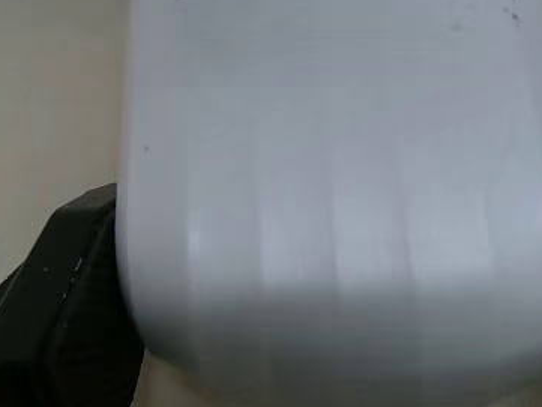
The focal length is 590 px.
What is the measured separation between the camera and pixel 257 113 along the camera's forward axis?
0.068 meters

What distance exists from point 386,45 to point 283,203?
0.023 metres

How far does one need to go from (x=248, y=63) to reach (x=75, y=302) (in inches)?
1.31

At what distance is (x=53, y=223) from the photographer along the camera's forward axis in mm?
77

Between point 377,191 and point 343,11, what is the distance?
23 millimetres

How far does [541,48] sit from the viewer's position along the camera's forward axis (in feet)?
0.227

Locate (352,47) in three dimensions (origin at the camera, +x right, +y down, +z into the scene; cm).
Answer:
(1.0, -1.9, 6.9)

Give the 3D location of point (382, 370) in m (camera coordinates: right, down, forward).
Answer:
(0.012, 0.018, 0.064)

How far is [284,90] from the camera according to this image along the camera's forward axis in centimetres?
6.9

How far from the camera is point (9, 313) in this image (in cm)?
6.5

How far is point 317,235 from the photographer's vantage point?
63mm

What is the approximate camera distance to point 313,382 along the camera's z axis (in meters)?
0.066

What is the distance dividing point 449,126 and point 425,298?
19 mm

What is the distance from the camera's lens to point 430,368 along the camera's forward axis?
0.209 ft

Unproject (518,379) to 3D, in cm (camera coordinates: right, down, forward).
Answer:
(2.8, 2.0, 6.7)

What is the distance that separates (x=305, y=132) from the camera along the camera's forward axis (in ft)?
0.219
